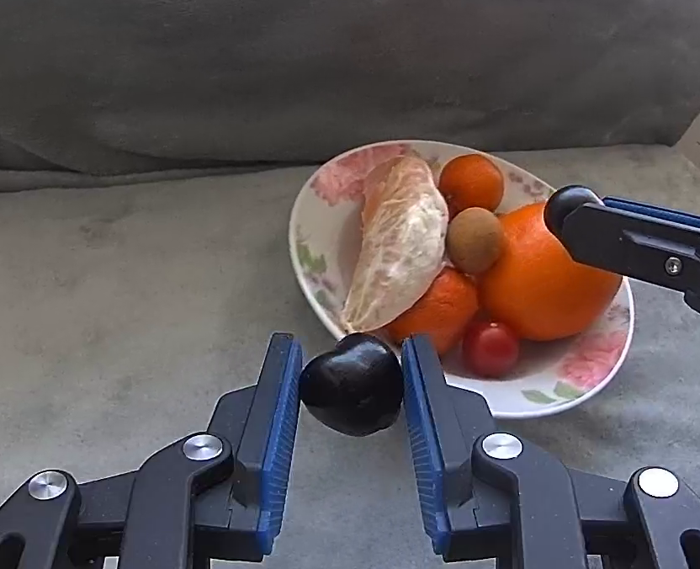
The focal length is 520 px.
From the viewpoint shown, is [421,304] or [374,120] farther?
[374,120]

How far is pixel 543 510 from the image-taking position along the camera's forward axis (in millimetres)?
68

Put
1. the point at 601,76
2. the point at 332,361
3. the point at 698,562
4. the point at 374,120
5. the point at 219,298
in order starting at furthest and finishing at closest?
the point at 601,76 > the point at 374,120 > the point at 219,298 > the point at 332,361 > the point at 698,562

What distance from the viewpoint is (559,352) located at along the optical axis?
0.764ft

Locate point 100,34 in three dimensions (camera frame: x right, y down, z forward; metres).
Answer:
(-0.121, -0.116, 0.206)

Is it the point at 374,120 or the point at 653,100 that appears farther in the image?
the point at 653,100

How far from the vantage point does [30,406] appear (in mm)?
180

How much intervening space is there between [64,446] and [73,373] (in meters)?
0.034

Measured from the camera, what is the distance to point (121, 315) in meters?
0.219

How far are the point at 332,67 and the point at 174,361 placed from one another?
17.6 cm

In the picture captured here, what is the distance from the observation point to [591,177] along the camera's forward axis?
14.99 inches

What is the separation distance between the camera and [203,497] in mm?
77

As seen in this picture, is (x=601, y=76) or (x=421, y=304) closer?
(x=421, y=304)

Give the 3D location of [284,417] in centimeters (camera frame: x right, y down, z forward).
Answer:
(-1.2, 2.5, 9.5)

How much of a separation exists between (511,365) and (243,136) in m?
0.193

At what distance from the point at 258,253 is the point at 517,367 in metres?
0.139

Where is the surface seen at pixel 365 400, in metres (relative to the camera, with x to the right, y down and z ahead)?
(0.004, 0.027, 0.117)

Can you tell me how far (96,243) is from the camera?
0.243m

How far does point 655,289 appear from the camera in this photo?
300 millimetres

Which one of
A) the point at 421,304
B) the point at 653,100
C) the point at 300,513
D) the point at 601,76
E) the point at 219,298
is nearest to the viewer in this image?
the point at 300,513

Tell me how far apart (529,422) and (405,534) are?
7.9 centimetres

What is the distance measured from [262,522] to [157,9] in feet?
0.726

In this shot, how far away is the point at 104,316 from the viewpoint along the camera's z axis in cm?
21.7
